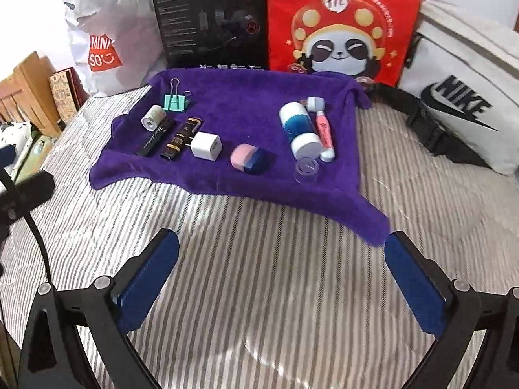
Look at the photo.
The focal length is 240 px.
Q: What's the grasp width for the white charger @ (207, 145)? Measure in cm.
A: 4.0
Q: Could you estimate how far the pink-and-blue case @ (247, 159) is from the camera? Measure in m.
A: 0.277
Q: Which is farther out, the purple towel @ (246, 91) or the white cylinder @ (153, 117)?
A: purple towel
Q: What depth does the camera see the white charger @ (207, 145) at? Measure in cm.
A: 28.1
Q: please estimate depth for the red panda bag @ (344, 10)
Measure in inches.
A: 11.7
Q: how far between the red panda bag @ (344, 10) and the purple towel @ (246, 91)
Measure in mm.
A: 203
